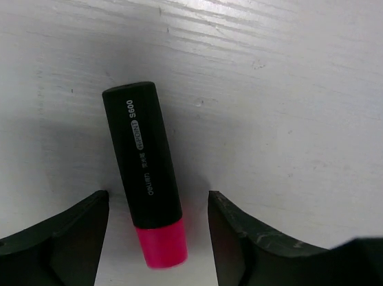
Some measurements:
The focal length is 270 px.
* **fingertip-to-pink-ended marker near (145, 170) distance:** 2.4 centimeters.
